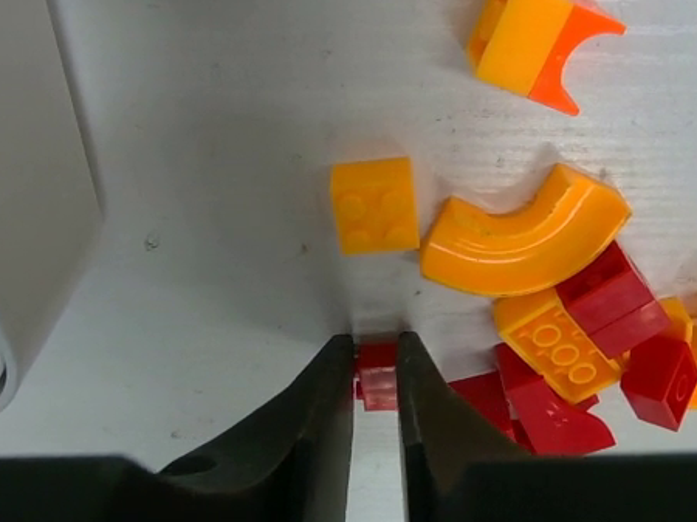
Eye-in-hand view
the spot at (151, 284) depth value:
142 mm.
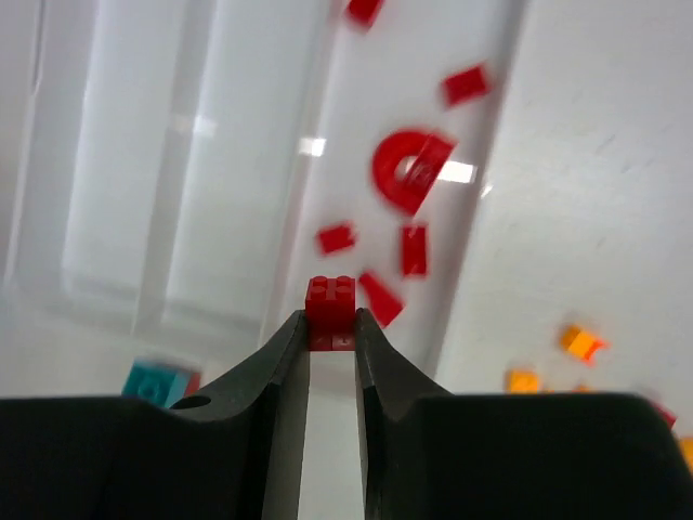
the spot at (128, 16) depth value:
270 mm.
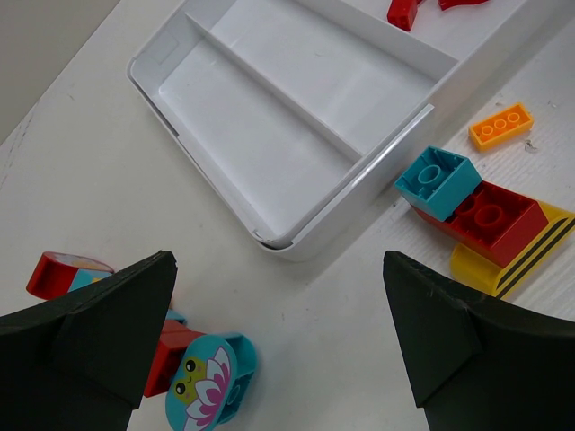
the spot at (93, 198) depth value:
375 mm.
